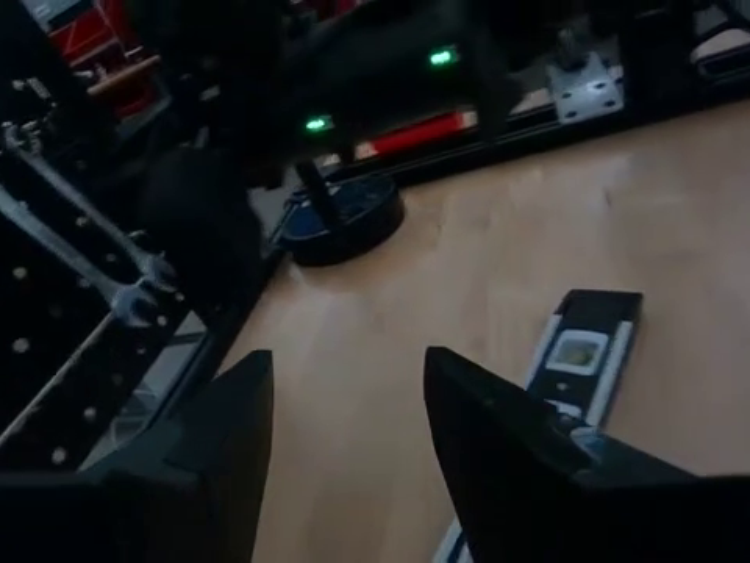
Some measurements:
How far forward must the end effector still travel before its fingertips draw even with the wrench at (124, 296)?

248 millimeters more.

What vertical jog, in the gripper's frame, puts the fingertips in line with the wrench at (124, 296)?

Move the gripper 78 millimeters down.

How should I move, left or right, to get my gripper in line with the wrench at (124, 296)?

My answer: left.

